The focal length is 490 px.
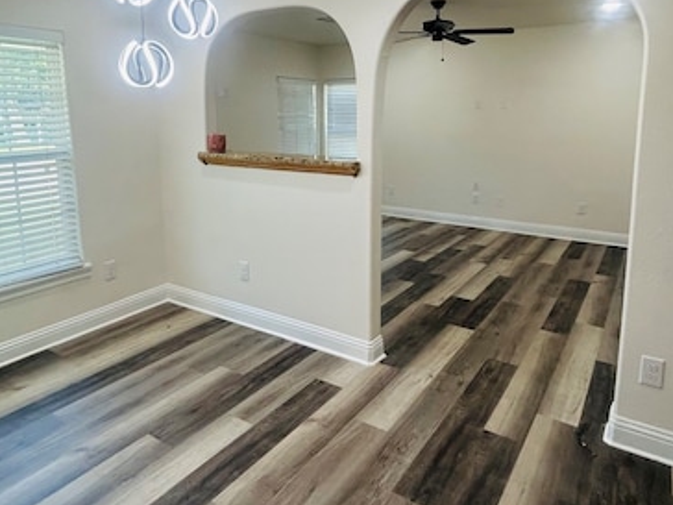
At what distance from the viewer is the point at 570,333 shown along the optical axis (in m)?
3.42

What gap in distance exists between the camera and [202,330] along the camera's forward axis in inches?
140

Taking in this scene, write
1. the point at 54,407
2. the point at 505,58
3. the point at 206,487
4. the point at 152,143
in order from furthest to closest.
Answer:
the point at 505,58
the point at 152,143
the point at 54,407
the point at 206,487

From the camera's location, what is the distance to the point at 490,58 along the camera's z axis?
5580mm

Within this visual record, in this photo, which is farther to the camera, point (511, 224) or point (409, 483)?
point (511, 224)

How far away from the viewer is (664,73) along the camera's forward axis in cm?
190

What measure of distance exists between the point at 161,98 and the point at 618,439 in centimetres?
349

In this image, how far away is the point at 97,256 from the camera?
3.49 metres

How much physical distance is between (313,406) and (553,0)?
391 cm

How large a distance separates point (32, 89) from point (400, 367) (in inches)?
110

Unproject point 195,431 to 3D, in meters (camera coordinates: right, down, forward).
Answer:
(-0.67, 0.82, 2.52)

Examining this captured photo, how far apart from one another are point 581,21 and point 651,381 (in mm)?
4259

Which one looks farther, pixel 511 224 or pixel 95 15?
pixel 511 224

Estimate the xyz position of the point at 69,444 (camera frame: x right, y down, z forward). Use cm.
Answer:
(-122, 85, 245)

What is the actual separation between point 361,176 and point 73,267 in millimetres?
2023

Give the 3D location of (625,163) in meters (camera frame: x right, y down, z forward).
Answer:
(3.13, -0.98, 5.13)

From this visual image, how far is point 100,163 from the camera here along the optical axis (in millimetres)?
3364

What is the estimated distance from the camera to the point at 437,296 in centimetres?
408

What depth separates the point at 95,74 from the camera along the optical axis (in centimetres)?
319

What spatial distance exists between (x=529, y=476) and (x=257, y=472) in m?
1.15

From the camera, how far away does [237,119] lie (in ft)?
18.1

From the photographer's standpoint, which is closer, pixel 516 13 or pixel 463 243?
pixel 516 13

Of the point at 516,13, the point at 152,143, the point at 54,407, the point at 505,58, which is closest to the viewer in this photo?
the point at 54,407
